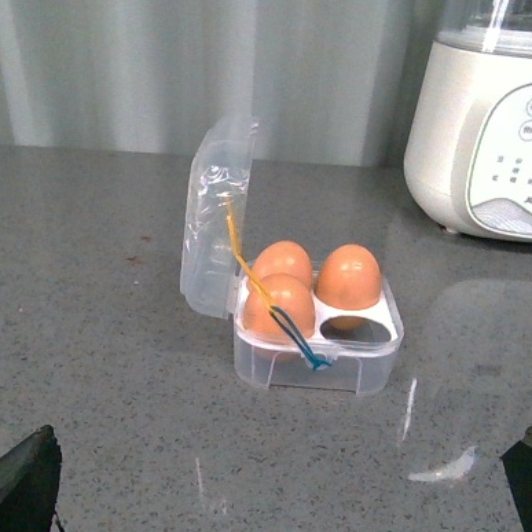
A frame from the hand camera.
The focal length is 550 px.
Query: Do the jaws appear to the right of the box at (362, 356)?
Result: no
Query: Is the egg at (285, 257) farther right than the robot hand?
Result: yes
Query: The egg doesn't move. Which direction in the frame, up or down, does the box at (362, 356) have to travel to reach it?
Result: up
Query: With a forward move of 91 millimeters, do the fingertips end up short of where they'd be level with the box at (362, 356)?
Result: yes
